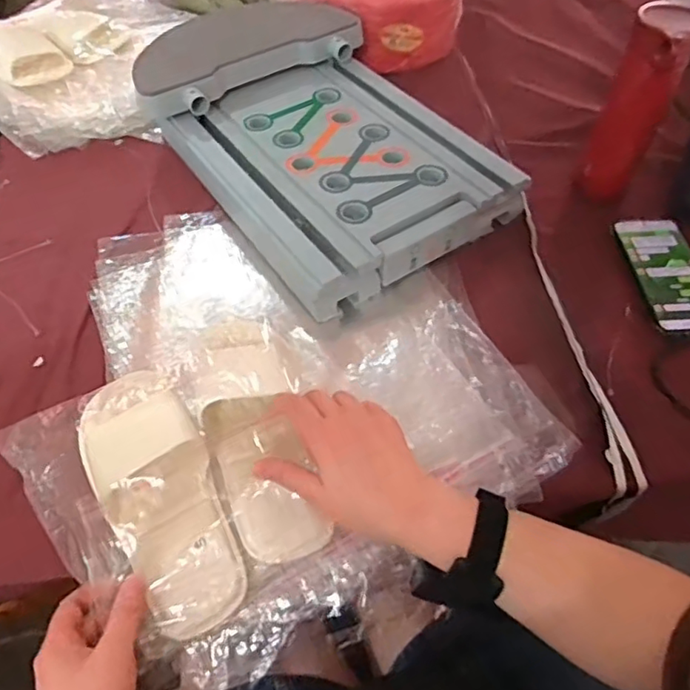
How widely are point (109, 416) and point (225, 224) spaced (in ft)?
0.963

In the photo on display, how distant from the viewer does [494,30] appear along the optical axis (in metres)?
1.114

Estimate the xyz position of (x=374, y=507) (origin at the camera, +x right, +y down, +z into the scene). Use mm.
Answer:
(21, 119, 442)

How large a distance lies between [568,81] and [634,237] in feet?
1.319

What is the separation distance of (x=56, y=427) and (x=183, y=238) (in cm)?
27.5

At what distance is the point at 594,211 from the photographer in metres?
0.770

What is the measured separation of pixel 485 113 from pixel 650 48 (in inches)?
11.11

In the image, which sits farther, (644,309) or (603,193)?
(603,193)

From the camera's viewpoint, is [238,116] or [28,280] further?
[238,116]

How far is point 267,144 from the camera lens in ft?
2.352

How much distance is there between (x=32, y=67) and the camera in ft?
2.849

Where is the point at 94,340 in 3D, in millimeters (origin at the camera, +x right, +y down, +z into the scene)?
(-272, -6, 619)

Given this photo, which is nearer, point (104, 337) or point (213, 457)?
point (213, 457)

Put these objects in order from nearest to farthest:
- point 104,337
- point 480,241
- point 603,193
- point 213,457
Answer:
point 213,457 → point 104,337 → point 480,241 → point 603,193

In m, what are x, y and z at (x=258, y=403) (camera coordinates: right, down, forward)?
(-0.083, 0.054, 0.555)

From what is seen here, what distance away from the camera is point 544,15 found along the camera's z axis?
121.5 cm

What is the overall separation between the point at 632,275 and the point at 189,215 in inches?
20.79

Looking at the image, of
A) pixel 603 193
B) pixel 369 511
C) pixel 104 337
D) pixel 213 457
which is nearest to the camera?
pixel 369 511

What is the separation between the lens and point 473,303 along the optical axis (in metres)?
0.633

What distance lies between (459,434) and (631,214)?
1.414ft

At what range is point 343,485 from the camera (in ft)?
1.469

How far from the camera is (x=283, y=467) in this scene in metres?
0.466

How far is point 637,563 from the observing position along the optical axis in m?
0.419
